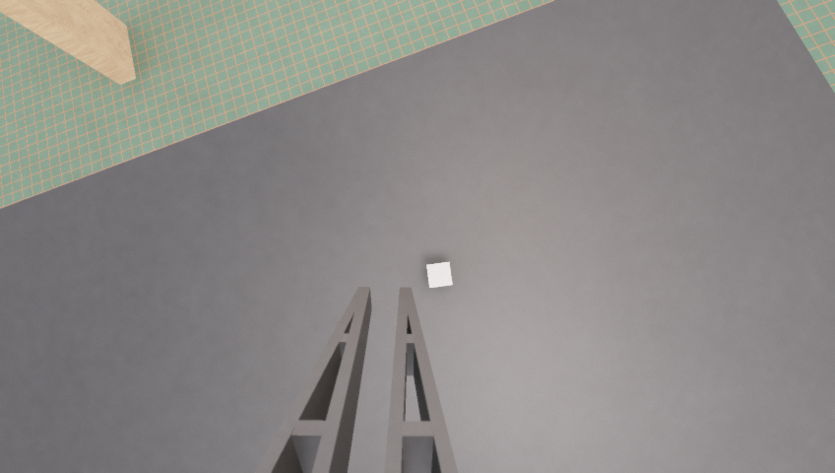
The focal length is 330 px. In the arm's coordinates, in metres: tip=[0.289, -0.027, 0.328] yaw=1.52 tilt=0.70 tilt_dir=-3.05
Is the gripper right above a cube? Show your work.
Cube: at (439, 275)
Spot straight below the gripper: (436, 291)
Error right in the picture: about 0.005 m
Error up in the picture: about 0.018 m
Picture right, in the arm's axes = (cos(yaw), sin(yaw)) = (cos(1.52), sin(1.52)) = (0.051, 0.999)
Picture up, in the arm's axes = (-sin(yaw), cos(yaw)) = (-0.999, 0.051)
Move = error right * picture right + error up * picture up = 0.005 * (0.051, 0.999) + 0.018 * (-0.999, 0.051) = (-0.018, 0.006) m
Target = tip + move = (0.289, -0.027) + (-0.018, 0.006) = (0.271, -0.021) m
Length of the move = sqrt((-0.018)^2 + 0.006^2) = 0.019 m
Lined up (within 0.02 m)? 0.019 < 0.02, so yes
